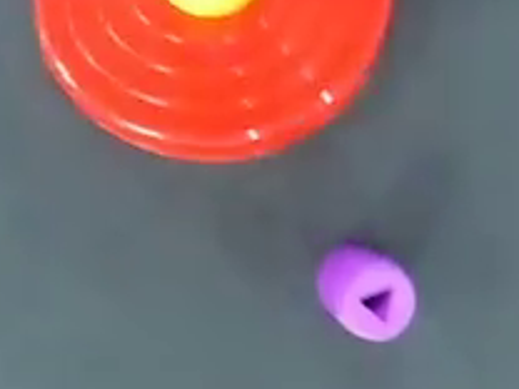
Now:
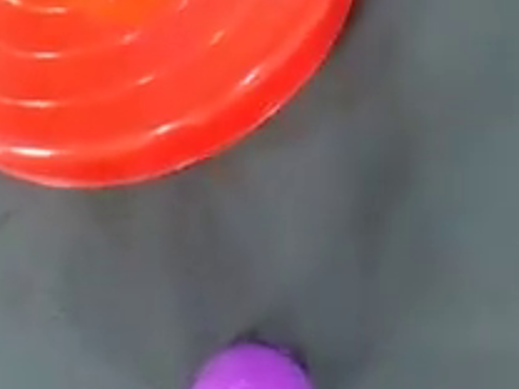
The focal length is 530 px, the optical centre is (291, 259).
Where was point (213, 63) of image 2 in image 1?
[318, 72]
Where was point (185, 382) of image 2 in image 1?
[309, 270]
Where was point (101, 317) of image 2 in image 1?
[248, 237]
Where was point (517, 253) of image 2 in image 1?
[495, 169]
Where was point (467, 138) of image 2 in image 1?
[460, 103]
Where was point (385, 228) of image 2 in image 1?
[418, 161]
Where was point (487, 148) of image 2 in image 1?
[472, 108]
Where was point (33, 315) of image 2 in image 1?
[197, 244]
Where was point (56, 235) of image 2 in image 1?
[209, 187]
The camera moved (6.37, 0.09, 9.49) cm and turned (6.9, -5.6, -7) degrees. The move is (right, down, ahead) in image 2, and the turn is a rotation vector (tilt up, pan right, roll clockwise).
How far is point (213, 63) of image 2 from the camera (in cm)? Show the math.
Match in image 1: (318, 72)
Lens distortion: too large to triangulate
Estimated depth ≈ 13.5 cm
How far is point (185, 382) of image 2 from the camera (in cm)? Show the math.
Match in image 1: (309, 270)
Lens distortion: small
Corrected for the turn = (309, 270) rotated by (-6.9, 5.6, 7) degrees = (356, 340)
Parallax in x = 356 - 185 = 171 px
Pixels from centre = 356 - 291 = 65 px
Depth = (focal length · move right - pixels from centre · move ahead) / parallax = (530 · 6.37 - 65 · 9.49) / 171 = (3376.1 - 616.85) / 171 = 2759.25 / 171 = 16.1 cm
